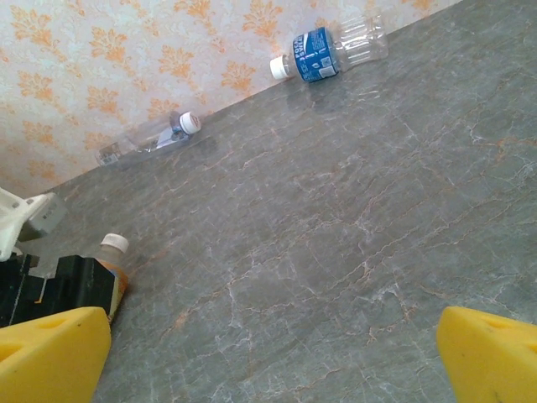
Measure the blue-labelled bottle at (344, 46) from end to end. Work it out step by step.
Actual size ≈ 15.9 cm
Endpoints: (270, 68), (385, 34)
Size in the image = √((385 - 270)² + (68 - 34)²) = 120 px
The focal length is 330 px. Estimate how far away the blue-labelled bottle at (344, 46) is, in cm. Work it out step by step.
Distance from the camera = focal length · actual size / size in the image = 330 · 15.9 / 120 = 43.7 cm
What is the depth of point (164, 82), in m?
0.51
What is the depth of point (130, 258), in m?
0.43
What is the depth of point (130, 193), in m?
0.52
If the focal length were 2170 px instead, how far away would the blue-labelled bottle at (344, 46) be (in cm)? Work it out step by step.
Distance from the camera = focal length · actual size / size in the image = 2170 · 15.9 / 120 = 287.5 cm
